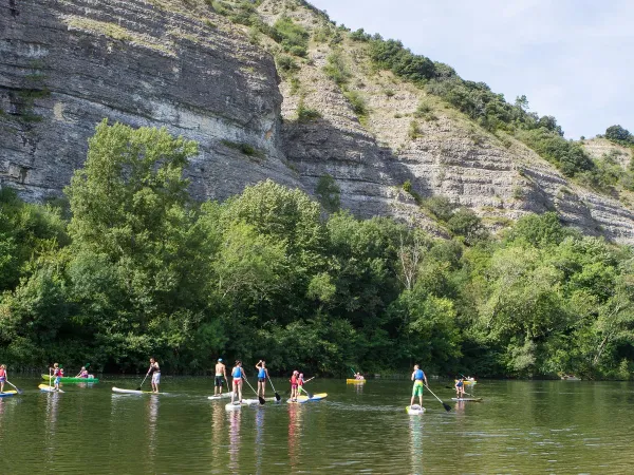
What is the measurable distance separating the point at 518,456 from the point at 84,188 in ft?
129

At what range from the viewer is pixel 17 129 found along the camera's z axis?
76188 mm

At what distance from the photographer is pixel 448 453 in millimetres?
22859

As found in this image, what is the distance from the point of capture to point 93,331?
2051 inches

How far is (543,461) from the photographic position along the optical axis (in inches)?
860

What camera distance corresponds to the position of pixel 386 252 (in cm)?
7700

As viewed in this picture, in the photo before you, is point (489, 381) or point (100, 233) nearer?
point (100, 233)

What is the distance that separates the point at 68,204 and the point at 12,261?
64.6 feet

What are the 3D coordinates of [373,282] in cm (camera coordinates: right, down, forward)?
(484, 384, 7275)

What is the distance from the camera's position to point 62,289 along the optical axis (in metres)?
49.8

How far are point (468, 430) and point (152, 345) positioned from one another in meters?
27.6

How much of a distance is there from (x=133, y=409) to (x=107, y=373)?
69.7 feet

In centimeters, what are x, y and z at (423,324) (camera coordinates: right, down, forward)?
(894, 734, 7156)

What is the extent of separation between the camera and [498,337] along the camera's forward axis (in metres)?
77.1

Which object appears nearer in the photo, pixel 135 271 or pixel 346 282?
pixel 135 271

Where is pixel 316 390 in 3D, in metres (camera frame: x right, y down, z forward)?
(-0.03, 8.92, 49.66)

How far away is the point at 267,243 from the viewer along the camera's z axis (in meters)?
66.4

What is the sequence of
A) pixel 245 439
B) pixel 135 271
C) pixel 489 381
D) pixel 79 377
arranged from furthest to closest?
pixel 489 381 → pixel 135 271 → pixel 79 377 → pixel 245 439

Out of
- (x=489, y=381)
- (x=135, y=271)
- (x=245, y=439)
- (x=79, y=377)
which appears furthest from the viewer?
(x=489, y=381)

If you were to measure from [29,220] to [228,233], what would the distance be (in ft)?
50.5

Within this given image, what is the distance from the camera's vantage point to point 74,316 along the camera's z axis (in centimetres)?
5144

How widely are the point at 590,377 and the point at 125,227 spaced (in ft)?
154
